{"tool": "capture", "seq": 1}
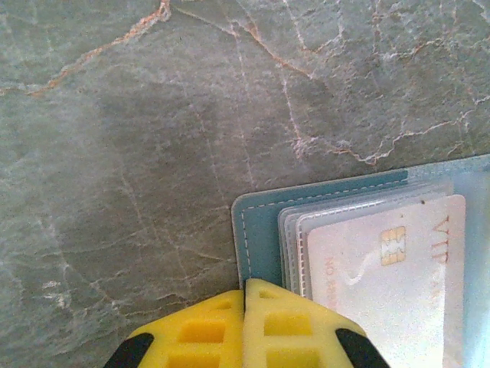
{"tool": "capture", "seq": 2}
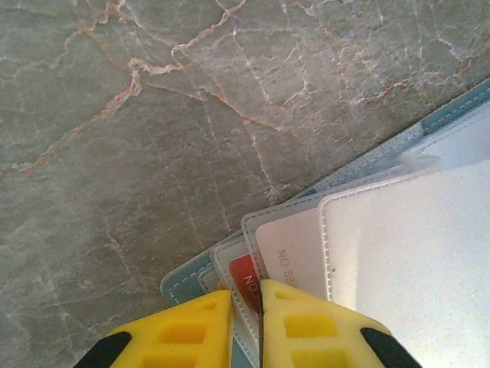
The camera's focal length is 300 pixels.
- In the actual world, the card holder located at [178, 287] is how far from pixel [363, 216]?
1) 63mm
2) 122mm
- 1) 63mm
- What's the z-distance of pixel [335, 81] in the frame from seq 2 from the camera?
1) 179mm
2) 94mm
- 2) 94mm
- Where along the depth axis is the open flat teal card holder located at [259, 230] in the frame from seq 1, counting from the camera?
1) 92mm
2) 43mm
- 1) 92mm
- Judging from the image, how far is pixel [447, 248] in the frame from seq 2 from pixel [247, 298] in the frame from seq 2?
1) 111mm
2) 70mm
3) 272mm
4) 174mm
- 2) 70mm
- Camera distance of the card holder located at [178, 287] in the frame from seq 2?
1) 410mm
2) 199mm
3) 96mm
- 3) 96mm
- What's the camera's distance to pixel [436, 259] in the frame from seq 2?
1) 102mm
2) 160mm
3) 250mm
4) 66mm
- 1) 102mm
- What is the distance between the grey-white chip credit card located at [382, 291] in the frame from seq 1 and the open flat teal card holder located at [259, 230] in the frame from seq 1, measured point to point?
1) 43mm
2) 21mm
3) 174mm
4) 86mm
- 1) 43mm
